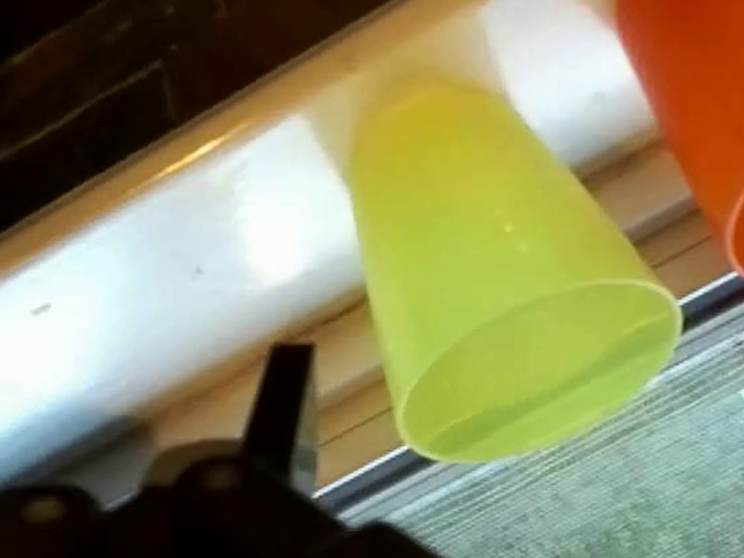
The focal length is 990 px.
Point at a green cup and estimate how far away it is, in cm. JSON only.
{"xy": [454, 209], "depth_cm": 25.1}
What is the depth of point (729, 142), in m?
0.22
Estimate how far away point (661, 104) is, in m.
0.25
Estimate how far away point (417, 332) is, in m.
0.24
